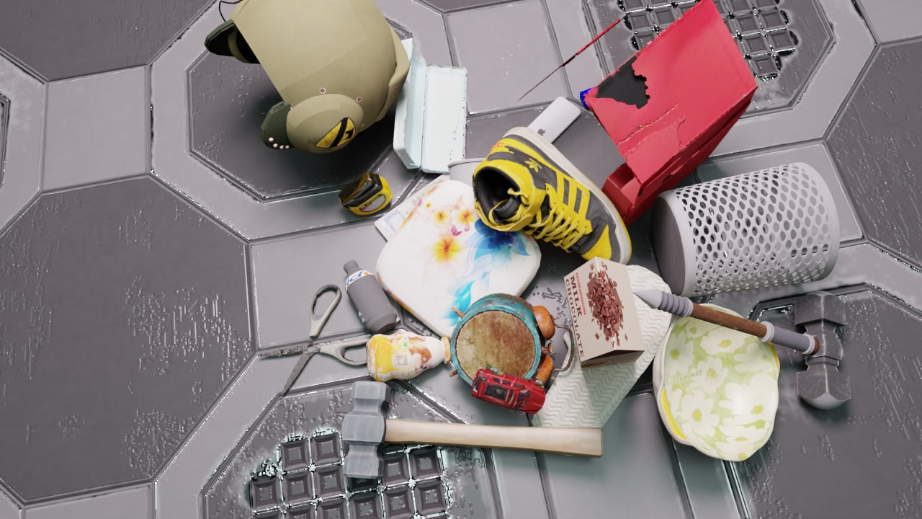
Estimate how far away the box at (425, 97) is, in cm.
99.7
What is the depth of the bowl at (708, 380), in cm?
82.3
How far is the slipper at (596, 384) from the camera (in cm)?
86.6
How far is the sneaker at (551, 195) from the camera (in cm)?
85.5
